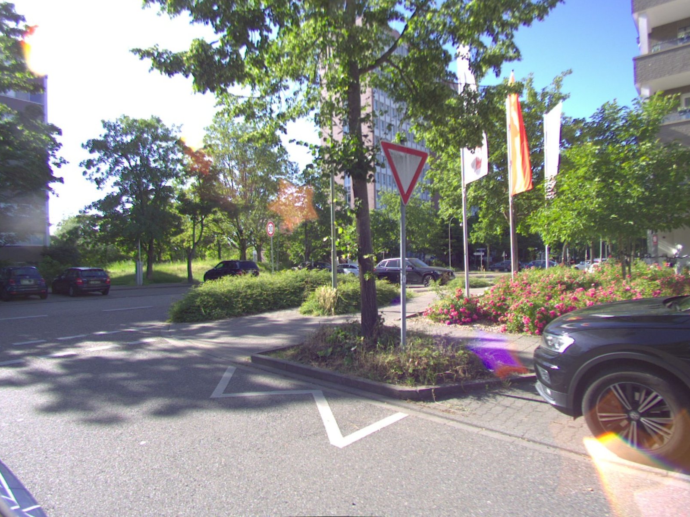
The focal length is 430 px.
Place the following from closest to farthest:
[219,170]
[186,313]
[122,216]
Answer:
1. [186,313]
2. [122,216]
3. [219,170]

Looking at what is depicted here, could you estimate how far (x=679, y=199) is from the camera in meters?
9.20

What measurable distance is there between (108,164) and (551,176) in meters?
32.4

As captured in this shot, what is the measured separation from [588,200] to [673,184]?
1598 millimetres

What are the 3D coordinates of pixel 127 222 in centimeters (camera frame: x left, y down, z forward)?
(1531, -248, 2992)

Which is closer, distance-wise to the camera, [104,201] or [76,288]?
[76,288]

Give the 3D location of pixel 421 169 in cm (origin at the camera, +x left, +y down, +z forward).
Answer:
(-97, -109, 544)

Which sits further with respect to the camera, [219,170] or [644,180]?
[219,170]

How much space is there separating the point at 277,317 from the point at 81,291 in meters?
14.5

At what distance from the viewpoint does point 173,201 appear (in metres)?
33.0

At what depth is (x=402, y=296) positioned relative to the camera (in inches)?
503

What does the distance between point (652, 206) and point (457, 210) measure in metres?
13.4

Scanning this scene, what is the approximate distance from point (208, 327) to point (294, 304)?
11.5 ft

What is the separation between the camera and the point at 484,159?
349 inches

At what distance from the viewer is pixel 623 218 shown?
949cm

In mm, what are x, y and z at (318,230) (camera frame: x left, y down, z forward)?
(2453, -2436, 38925)

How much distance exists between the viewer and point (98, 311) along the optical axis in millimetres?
13813

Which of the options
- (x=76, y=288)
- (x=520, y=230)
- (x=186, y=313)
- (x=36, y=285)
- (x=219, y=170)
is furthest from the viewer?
(x=219, y=170)

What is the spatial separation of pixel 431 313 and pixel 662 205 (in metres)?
5.23

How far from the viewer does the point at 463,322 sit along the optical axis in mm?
8756

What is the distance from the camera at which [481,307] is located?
9.11m

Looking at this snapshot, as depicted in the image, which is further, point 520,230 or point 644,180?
point 520,230

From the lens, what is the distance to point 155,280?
3403cm
